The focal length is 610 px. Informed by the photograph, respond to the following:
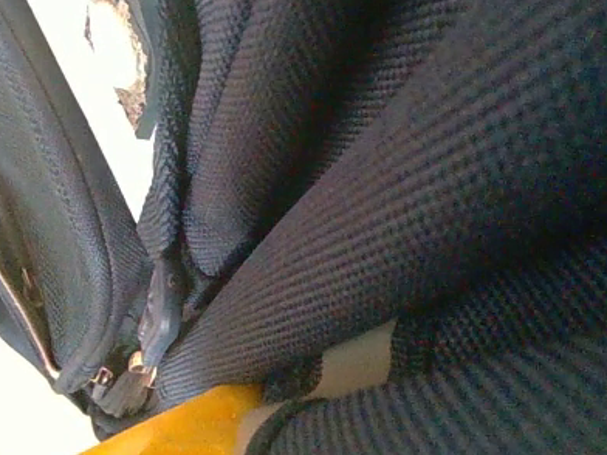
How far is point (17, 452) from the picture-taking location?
53.5 cm

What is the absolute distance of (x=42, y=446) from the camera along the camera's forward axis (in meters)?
0.55

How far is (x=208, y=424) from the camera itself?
76 millimetres

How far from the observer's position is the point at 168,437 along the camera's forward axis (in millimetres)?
72

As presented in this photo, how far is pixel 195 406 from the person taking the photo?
0.08 m
